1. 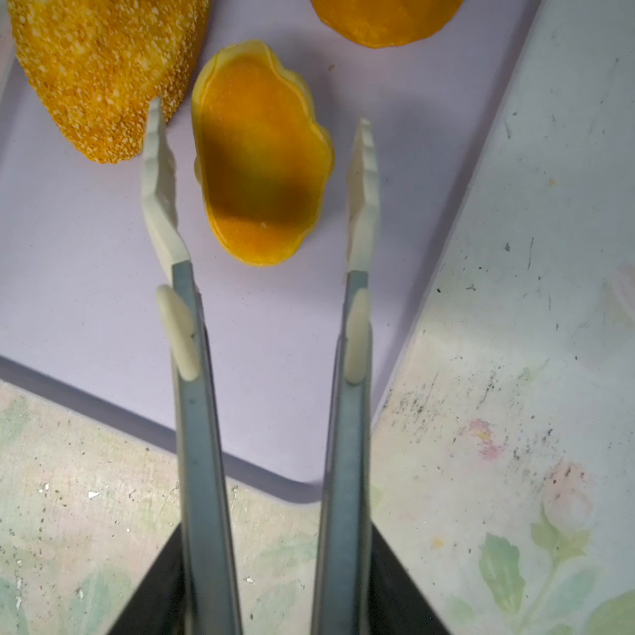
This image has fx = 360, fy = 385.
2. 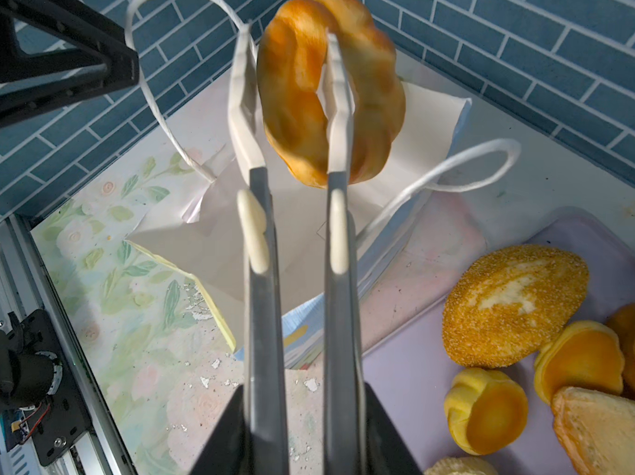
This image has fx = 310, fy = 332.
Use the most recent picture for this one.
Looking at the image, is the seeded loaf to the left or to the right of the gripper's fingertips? right
